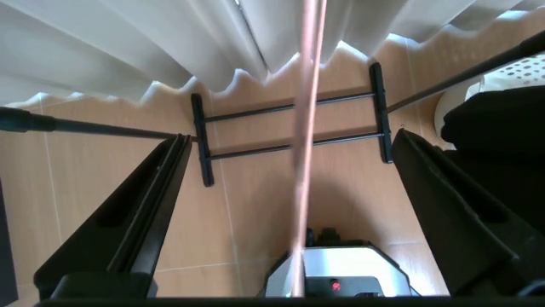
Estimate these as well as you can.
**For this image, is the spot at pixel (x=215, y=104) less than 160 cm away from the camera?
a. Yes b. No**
a

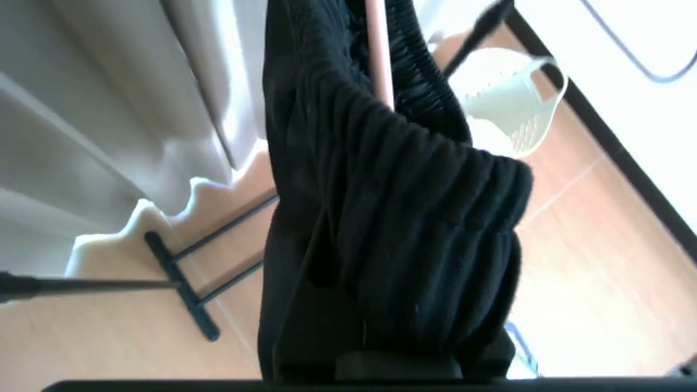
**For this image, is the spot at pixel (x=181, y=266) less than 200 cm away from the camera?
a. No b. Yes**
b

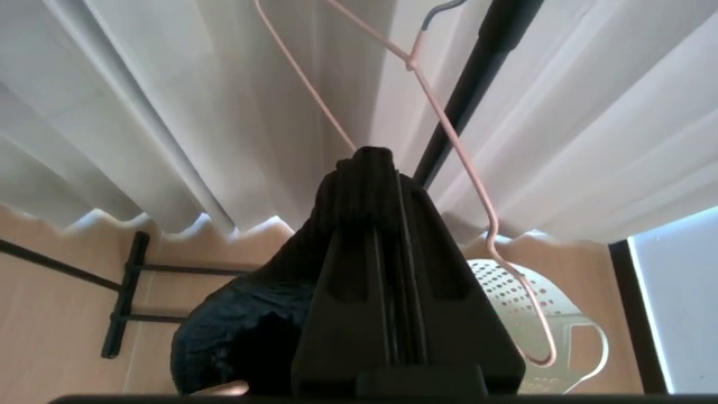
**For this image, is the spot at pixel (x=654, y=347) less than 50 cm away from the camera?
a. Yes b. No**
b

